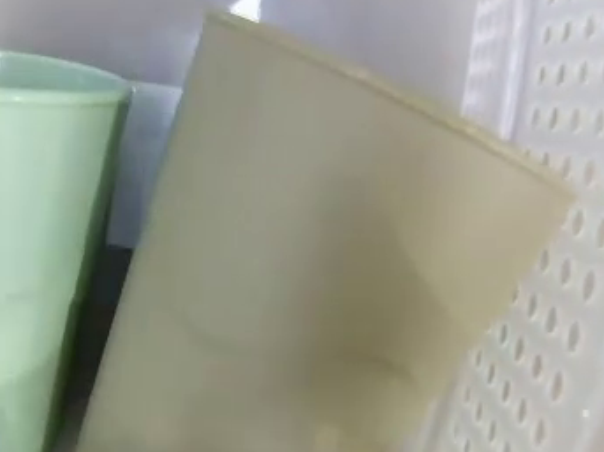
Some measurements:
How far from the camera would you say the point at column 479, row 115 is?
20.0 centimetres

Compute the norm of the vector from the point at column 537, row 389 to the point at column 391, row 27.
11.9 centimetres

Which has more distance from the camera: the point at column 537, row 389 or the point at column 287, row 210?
the point at column 537, row 389

